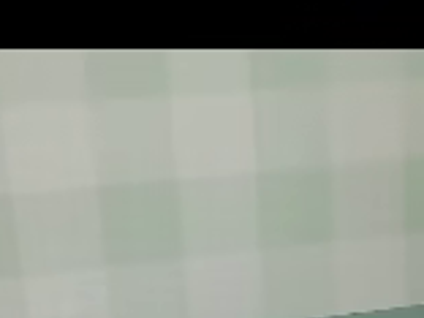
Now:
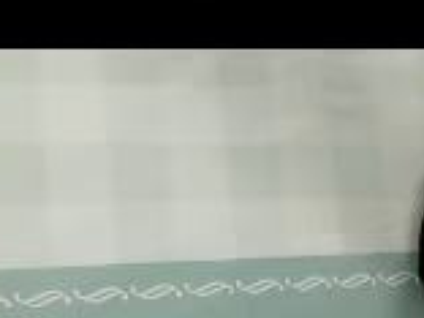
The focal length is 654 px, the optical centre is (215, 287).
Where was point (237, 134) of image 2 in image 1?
[272, 156]
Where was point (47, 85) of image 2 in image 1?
[8, 110]
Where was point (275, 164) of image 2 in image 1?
[323, 194]
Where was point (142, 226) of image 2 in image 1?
[145, 295]
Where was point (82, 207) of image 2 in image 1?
[67, 277]
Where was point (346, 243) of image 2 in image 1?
[409, 292]
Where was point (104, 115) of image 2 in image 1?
[89, 147]
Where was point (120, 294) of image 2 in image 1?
out of view
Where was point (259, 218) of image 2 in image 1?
[297, 270]
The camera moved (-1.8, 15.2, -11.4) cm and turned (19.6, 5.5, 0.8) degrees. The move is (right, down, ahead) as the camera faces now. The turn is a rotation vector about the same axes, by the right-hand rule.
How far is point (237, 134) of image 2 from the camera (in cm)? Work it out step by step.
Match in image 1: (272, 156)
Lens distortion: small
With the camera's turn undone = (272, 156) rotated by (-19.6, -5.5, -0.8) degrees = (208, 382)
Shift in y = 382 − 134 = 248 px
Pixels from centre = 382 − 287 = 95 px
Depth = (focal length × move down − pixels from centre × move ahead) ÷ shift = (654 × 15.2 − 95 × (-11.4)) ÷ 248 = (9940.8 − (-1083)) ÷ 248 = 11023.8 ÷ 248 = 44.5 cm
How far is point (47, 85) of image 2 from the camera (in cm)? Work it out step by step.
Match in image 1: (8, 110)
Lens distortion: small
With the camera's turn undone = (8, 110) rotated by (-19.6, -5.5, -0.8) degrees = (-57, 339)
Shift in y = 339 − 85 = 254 px
Pixels from centre = 339 − 287 = 52 px
Depth = (focal length × move down − pixels from centre × move ahead) ÷ shift = (654 × 15.2 − 52 × (-11.4)) ÷ 254 = (9940.8 − (-592.8)) ÷ 254 = 10533.6 ÷ 254 = 41.5 cm
